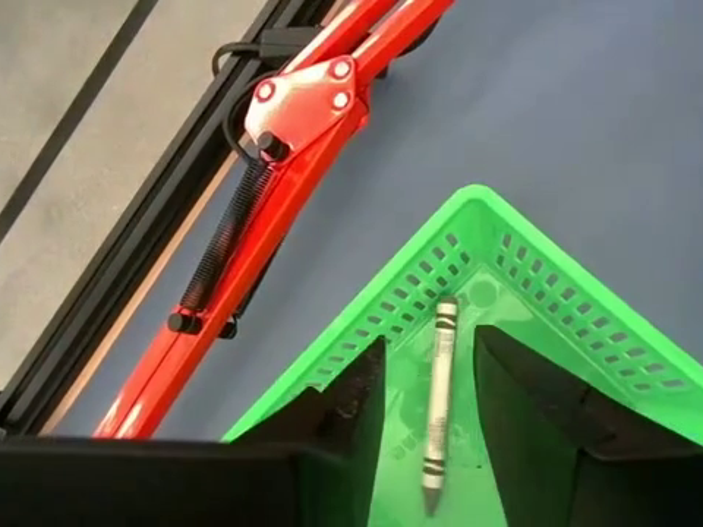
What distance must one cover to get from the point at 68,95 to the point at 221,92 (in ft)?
5.390

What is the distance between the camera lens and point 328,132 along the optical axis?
0.189m

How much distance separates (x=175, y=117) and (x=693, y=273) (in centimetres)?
146.9

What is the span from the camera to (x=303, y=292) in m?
0.238

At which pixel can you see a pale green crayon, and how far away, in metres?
(438, 395), 0.197 metres

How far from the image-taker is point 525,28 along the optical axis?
0.222 metres

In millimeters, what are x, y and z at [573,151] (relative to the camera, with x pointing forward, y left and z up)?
(206, -99, 50)

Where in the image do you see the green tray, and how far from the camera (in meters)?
(590, 344), 0.177 meters

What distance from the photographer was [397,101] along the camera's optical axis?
0.237 metres

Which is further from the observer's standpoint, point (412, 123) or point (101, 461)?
point (412, 123)

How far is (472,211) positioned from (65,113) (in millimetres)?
1769

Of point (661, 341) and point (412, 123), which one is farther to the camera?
point (412, 123)

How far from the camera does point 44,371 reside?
0.260 m

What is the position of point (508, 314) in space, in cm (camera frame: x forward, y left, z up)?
(20.1, -6.8, -2.2)

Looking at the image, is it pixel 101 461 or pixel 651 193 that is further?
pixel 651 193

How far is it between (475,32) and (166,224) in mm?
187

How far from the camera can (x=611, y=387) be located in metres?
0.185

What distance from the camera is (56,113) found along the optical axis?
1588 mm

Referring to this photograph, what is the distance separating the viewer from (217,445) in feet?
0.123
